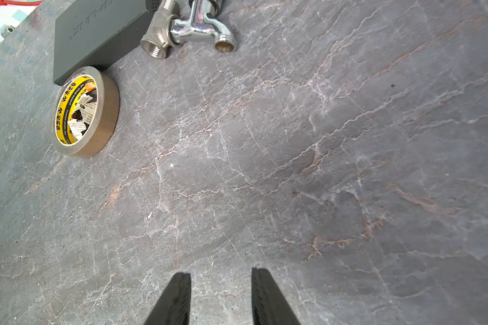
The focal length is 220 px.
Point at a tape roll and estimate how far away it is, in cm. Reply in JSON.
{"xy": [84, 146], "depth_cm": 24.1}
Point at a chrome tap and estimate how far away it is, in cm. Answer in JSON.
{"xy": [170, 31], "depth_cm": 20.9}
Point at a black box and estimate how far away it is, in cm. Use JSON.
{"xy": [101, 27], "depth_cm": 25.7}
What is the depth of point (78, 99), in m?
0.28
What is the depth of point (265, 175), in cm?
16.2
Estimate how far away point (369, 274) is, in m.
0.12
